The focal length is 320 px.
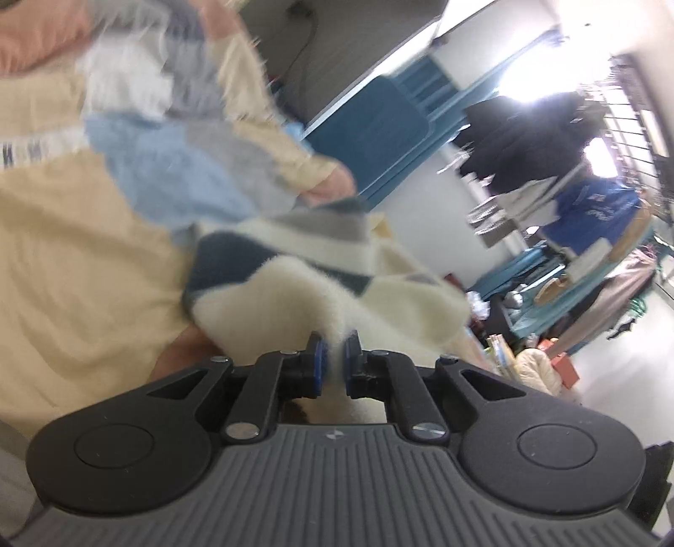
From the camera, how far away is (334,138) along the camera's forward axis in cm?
137.1

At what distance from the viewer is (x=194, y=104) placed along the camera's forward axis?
442mm

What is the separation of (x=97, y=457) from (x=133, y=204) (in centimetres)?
28.1

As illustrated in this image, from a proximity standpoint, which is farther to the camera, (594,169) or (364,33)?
(594,169)

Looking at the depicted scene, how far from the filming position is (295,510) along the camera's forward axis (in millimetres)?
39

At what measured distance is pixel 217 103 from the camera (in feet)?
1.653

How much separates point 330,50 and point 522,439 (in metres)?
1.512

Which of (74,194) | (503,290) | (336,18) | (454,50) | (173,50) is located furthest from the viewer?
(503,290)

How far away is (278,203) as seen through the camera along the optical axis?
1.607ft

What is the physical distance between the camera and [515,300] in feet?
6.873

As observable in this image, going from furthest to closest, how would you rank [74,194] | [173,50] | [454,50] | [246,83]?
[454,50] > [246,83] > [173,50] > [74,194]

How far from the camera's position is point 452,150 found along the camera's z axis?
6.877ft

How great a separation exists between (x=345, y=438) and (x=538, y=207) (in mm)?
1937

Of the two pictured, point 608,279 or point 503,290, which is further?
point 503,290

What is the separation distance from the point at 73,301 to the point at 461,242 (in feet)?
8.408

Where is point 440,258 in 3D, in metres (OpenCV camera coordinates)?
(0.846, -0.058, 2.516)

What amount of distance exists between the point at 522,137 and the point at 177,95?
136.8 centimetres

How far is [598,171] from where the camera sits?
138.4cm

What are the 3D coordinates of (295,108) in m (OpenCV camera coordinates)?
(-0.194, -0.717, 1.316)

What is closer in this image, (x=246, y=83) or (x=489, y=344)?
(x=246, y=83)

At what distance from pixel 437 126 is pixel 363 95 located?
920mm

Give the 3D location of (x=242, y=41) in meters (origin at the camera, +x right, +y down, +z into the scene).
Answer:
(-0.207, -0.488, 0.541)

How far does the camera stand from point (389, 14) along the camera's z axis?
1065 millimetres
